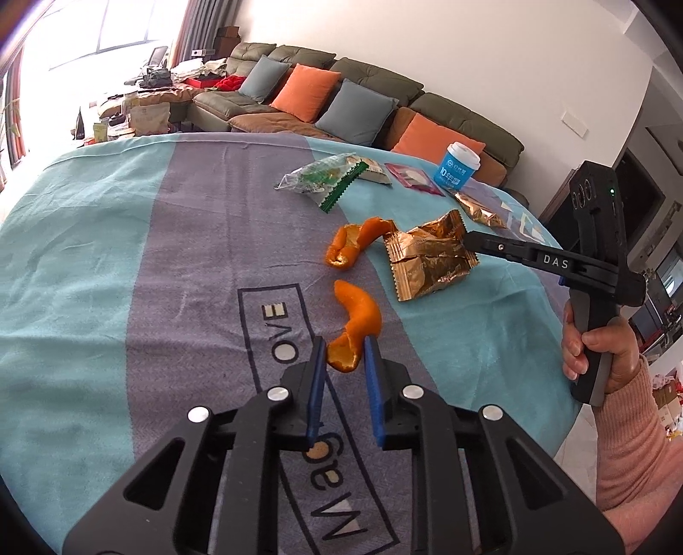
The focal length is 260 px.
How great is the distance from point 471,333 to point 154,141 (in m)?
0.377

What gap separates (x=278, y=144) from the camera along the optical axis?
28.7 cm

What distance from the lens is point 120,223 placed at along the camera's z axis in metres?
0.140

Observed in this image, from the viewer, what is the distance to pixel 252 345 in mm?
126

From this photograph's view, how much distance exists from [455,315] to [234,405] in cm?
16.6

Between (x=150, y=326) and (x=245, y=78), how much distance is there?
8.247 ft

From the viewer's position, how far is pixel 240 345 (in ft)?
0.404

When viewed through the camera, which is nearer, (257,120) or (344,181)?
(344,181)

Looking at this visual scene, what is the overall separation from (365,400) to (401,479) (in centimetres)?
4.8

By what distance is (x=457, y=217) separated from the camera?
0.213 metres

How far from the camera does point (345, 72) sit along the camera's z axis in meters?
1.407

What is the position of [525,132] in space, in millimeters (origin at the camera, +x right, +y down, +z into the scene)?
(1108, -874, 1140)

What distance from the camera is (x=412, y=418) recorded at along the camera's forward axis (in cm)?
7.0

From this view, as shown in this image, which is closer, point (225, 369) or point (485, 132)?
point (225, 369)

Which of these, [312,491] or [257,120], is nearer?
[312,491]

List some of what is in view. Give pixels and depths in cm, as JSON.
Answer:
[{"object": "cloth", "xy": [128, 256], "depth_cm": 12.9}, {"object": "curved orange peel", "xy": [354, 325], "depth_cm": 13.1}]

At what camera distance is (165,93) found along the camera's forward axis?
1306 mm

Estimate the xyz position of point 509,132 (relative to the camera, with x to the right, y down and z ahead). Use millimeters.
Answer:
(1015, -879, 1201)
